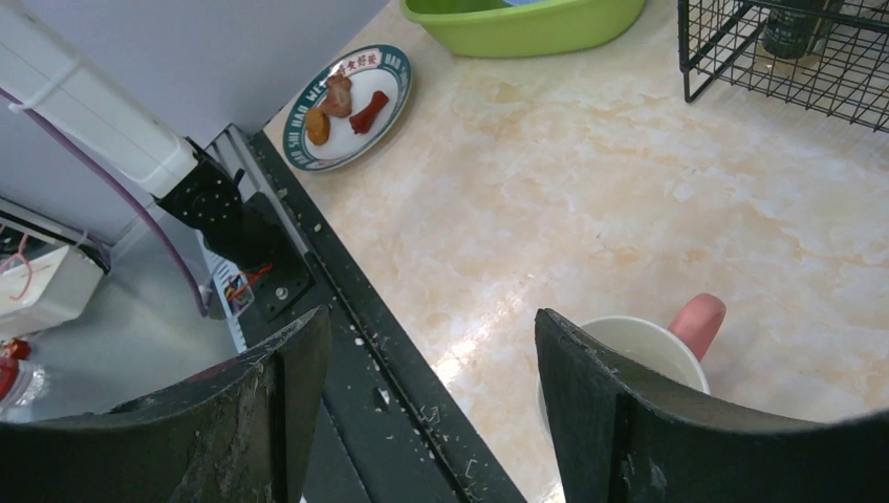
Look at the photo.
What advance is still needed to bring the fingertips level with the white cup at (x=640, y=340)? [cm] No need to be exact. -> Around 4 cm.
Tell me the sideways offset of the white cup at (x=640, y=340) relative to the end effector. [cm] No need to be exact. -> Right by 11 cm.
